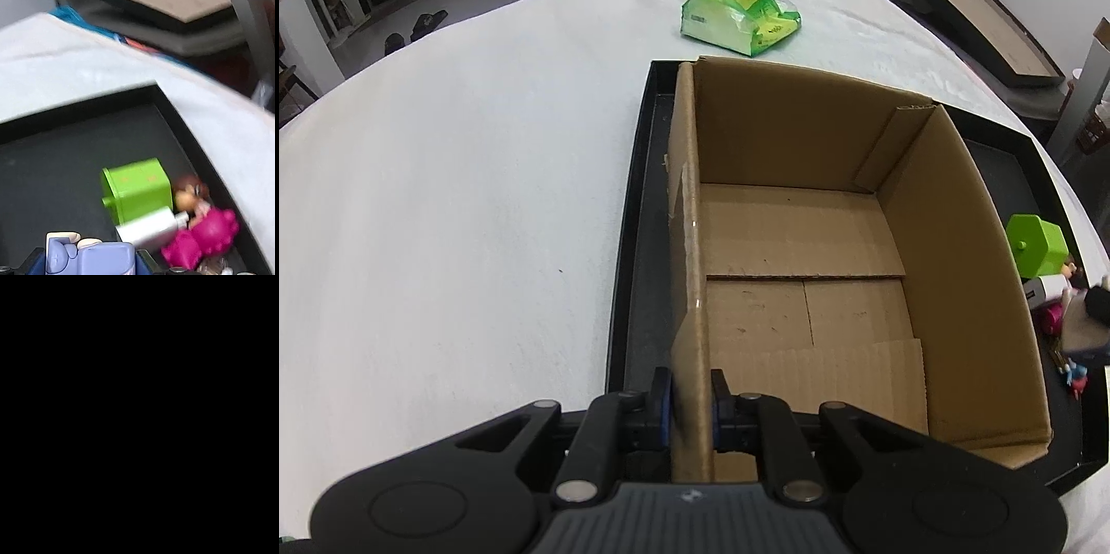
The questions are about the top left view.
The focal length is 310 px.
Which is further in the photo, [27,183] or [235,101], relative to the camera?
[235,101]

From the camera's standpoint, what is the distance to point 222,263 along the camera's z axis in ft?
0.745

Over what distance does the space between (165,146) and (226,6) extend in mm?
470

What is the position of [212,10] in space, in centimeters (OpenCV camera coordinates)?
(16.3, -26.9, 60.8)

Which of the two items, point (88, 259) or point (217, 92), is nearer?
point (88, 259)

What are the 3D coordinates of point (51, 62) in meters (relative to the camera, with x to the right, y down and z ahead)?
(-0.147, -0.135, 0.522)

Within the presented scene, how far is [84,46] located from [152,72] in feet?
0.544

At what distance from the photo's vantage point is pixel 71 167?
32.4 cm

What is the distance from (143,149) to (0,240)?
176 mm

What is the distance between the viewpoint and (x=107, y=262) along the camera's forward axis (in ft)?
0.368

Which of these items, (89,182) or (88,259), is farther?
(89,182)

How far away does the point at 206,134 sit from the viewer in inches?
13.61

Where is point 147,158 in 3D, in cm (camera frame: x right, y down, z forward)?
(1.0, 2.2, 32.9)

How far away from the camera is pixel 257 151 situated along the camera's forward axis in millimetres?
322

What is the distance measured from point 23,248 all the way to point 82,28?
1.564ft

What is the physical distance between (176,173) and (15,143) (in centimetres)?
19.3

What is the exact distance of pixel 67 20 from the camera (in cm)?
67.7

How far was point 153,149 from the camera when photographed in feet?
1.110

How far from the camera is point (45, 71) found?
502 mm

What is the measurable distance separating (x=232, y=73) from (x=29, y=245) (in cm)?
63.3

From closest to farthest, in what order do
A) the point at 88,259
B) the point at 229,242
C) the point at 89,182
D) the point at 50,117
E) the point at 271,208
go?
the point at 88,259
the point at 229,242
the point at 271,208
the point at 89,182
the point at 50,117

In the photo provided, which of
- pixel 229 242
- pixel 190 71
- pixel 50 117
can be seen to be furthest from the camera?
pixel 190 71

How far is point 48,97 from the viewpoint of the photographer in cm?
44.3
